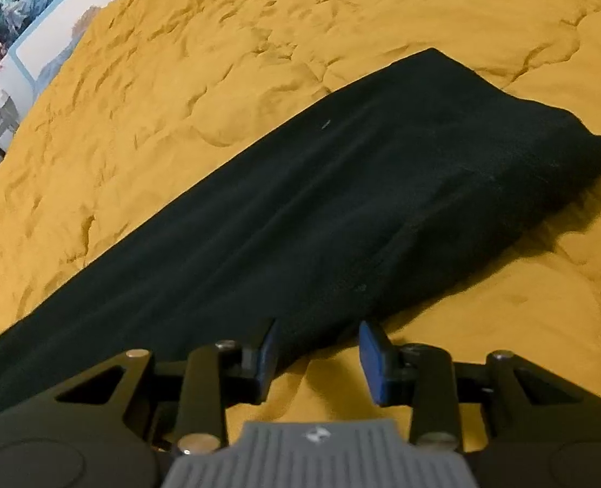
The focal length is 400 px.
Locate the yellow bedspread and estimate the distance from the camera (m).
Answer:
(303, 4), 0.557 m

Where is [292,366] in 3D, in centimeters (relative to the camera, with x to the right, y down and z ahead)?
(-0.5, 6.2, 19.5)

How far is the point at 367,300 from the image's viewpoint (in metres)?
0.178

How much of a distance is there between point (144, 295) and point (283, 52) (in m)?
0.334

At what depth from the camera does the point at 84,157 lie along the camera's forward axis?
0.652 m

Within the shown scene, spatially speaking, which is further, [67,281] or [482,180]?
[67,281]

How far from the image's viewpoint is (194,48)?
0.702 m

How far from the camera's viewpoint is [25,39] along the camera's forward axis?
1.464 m

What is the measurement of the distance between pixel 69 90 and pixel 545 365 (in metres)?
1.360

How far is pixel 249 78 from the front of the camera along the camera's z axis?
427 millimetres

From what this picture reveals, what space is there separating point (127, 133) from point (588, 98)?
612mm

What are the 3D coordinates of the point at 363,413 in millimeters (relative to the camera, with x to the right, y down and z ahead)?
(26, 73, 160)

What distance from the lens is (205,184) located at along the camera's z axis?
12.95 inches

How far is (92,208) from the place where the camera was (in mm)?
469

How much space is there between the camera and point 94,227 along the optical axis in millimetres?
427

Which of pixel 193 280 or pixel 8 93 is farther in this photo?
pixel 8 93

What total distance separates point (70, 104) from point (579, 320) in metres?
1.288

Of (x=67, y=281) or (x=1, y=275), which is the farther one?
(x=1, y=275)
